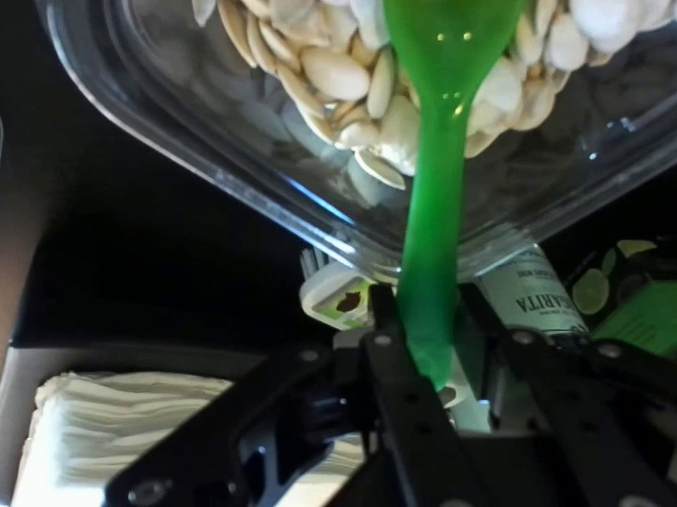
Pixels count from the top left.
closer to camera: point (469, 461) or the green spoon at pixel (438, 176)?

Point (469, 461)

